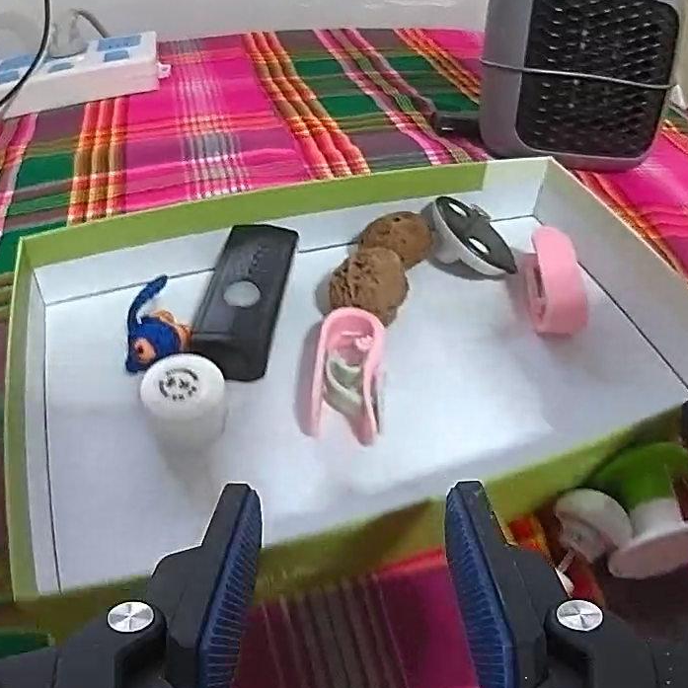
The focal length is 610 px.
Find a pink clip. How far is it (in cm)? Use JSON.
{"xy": [348, 362], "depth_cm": 20.2}
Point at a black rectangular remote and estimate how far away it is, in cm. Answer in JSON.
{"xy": [233, 327], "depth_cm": 19.7}
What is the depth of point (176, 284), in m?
0.24
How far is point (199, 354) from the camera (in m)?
0.20
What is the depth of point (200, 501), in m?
0.18
